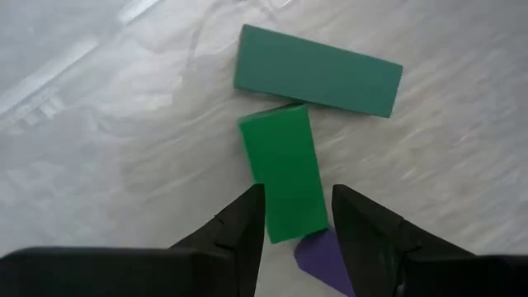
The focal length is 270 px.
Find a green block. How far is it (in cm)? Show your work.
Location: (292, 67)
Edge pixels: (237, 55), (397, 87)
Size in pixels = √((397 - 237)² + (87 - 55)²) = 163 px
Actual size ≈ 7.5 cm
Depth = focal length × actual size / size in pixels = 270 × 7.5 / 163 = 12.4 cm
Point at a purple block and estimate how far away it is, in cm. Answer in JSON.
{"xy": [318, 252], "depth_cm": 13.6}
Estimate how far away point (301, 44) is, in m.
0.11
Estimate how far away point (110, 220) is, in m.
0.13
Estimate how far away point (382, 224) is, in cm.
6.9
